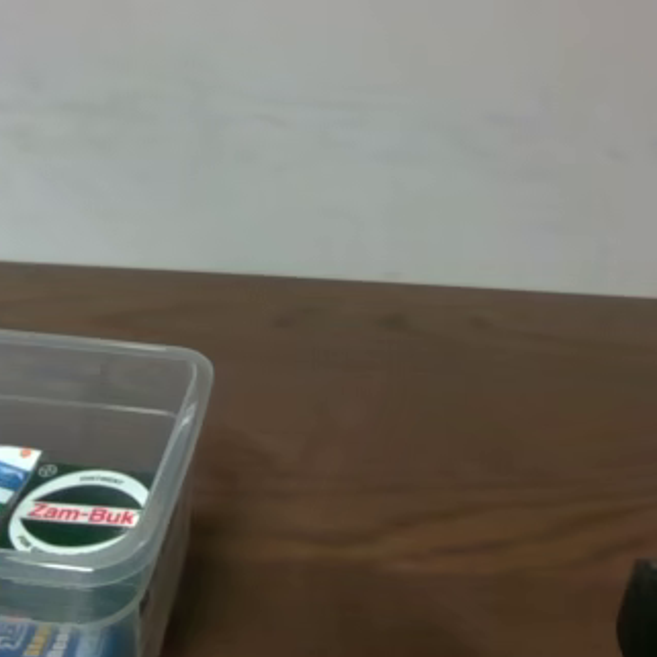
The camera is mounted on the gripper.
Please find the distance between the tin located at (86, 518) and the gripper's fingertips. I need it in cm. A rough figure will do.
19 centimeters.
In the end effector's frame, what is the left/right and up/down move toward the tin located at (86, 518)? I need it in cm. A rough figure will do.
8 centimeters left; 10 centimeters down.
